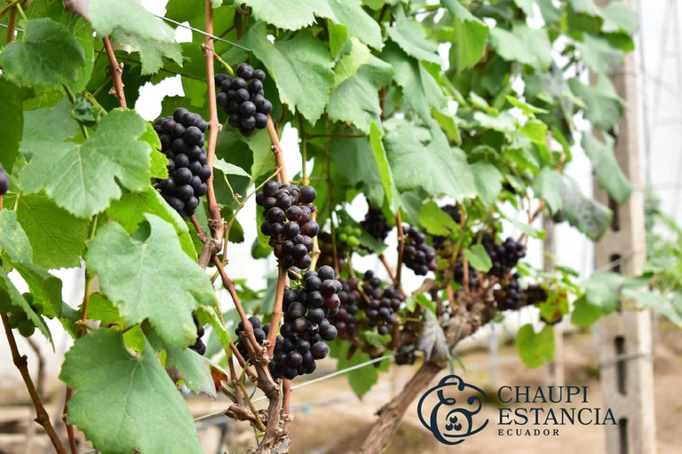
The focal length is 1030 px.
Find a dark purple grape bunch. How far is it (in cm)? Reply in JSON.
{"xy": [306, 324], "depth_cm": 108.3}
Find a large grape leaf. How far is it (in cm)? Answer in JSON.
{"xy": [90, 164], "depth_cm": 91.6}
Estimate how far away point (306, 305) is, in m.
1.092
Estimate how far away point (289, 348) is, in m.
1.080
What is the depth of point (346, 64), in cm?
127.4
